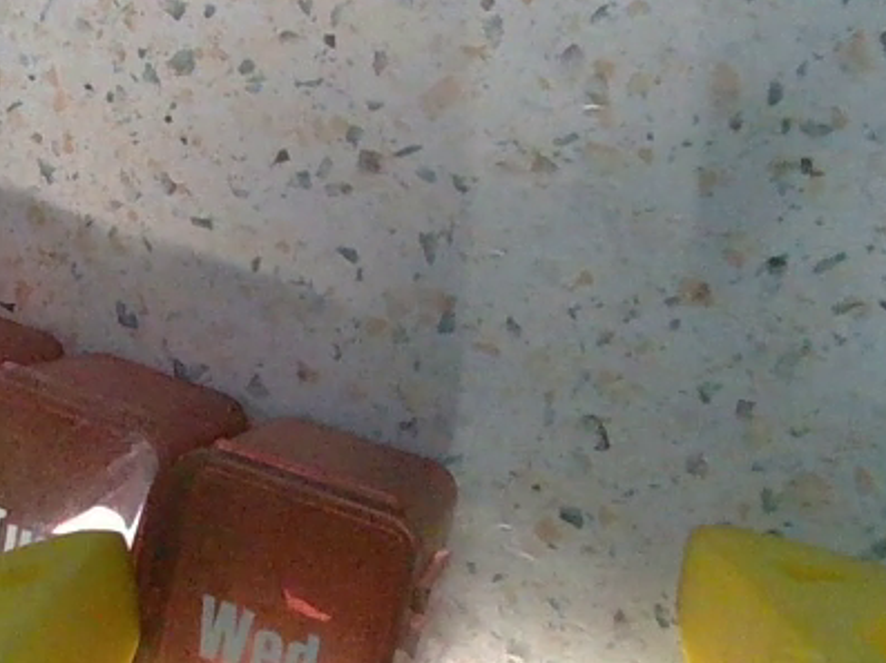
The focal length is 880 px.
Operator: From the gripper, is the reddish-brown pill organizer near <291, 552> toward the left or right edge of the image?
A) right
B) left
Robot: B)
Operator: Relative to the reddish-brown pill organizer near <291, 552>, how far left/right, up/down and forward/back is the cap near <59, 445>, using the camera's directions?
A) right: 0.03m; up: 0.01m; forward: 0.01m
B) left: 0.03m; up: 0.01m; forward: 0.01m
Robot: B)
